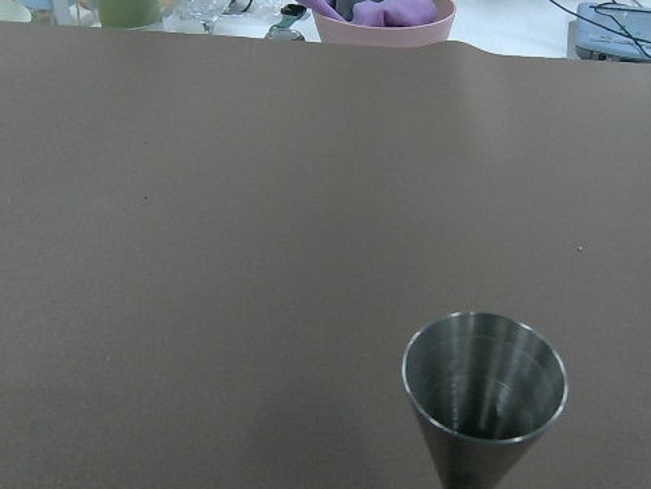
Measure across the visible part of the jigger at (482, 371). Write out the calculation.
Actual span ≈ 4.6 cm
Edge pixels: (463, 312), (512, 465)
Span in the image = √((512 − 463)² + (465 − 312)²) = 161 px
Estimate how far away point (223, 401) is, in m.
0.303
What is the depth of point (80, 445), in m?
0.280
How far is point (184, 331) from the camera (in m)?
0.339
